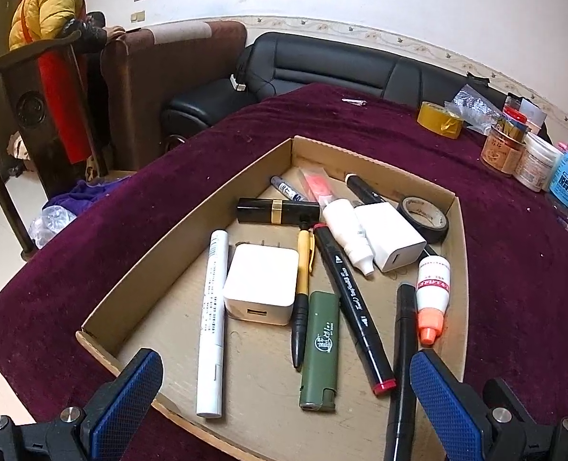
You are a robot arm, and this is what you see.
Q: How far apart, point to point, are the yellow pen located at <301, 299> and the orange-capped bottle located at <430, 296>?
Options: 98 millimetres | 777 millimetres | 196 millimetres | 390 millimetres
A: 98 millimetres
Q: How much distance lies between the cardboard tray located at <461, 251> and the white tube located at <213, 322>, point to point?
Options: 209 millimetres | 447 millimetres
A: 209 millimetres
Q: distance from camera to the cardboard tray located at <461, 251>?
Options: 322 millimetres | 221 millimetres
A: 221 millimetres
